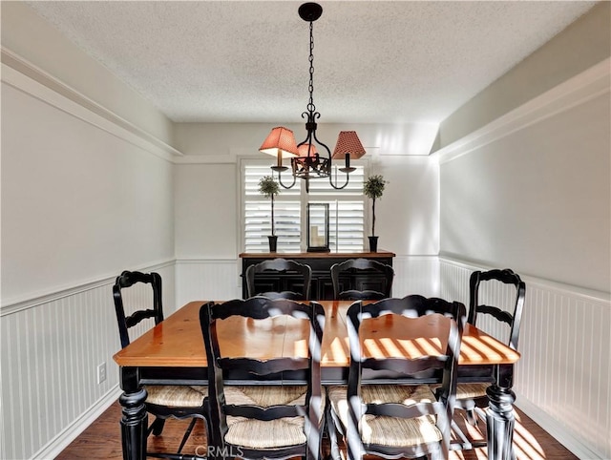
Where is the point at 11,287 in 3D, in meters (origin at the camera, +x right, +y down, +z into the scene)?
(-1.58, 0.31, 1.77)

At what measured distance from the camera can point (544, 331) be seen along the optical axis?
2.30 metres

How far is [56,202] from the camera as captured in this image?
6.93 ft

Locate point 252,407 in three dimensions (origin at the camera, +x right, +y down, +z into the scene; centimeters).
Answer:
(-22, 73, 136)

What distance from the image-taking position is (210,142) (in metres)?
4.14

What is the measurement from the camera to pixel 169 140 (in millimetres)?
3971

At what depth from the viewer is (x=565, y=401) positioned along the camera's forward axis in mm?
2105

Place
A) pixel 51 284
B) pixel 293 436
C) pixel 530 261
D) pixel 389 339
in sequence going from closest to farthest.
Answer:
pixel 293 436
pixel 389 339
pixel 51 284
pixel 530 261

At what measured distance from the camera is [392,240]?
4191 mm

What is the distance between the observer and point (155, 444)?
2125 millimetres

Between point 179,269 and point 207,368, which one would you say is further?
point 179,269

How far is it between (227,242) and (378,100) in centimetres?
242

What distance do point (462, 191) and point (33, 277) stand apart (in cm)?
373

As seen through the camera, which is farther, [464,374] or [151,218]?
[151,218]

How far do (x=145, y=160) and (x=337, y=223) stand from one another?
7.36 feet

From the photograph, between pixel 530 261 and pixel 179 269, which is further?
pixel 179 269

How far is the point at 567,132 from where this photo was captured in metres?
2.14

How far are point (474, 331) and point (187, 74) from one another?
2.85 meters

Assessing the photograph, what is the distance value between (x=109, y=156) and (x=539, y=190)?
334cm

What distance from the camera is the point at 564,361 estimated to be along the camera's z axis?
211 centimetres

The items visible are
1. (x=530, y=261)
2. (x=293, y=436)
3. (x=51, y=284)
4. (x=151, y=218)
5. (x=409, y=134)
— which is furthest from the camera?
(x=409, y=134)

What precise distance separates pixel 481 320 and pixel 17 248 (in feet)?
12.2

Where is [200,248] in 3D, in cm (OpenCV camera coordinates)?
(-134, 24, 419)
